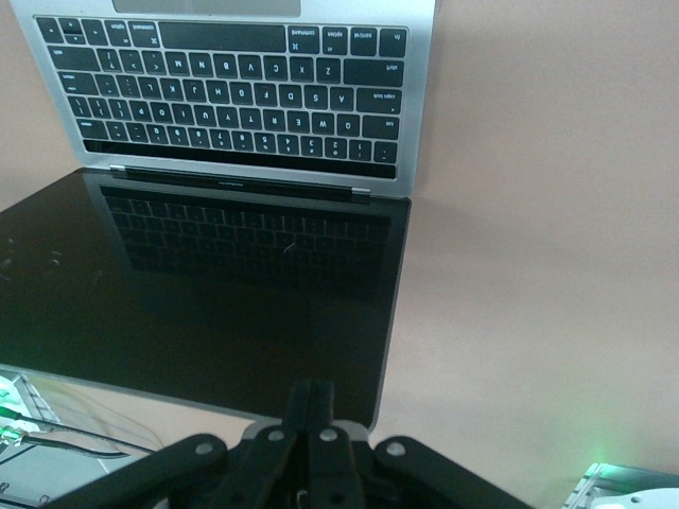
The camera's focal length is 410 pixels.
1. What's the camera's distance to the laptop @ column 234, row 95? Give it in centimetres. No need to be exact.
30 cm
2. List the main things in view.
Laptop, black gripper, cables, pale tabletop, metal and white hardware at the lower corners
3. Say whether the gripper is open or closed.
Closed
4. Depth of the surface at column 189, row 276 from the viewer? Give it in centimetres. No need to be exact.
24 cm
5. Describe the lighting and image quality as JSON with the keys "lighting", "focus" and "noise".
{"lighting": "uneven, with shadows and a green glow near the lower corners", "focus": "slightly soft, but key labels are partly readable", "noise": "some grain"}
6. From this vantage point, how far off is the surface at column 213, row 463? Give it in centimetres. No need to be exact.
10 cm
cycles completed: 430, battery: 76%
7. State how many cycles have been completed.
430 cycles
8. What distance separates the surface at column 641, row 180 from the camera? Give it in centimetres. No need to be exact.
29 cm
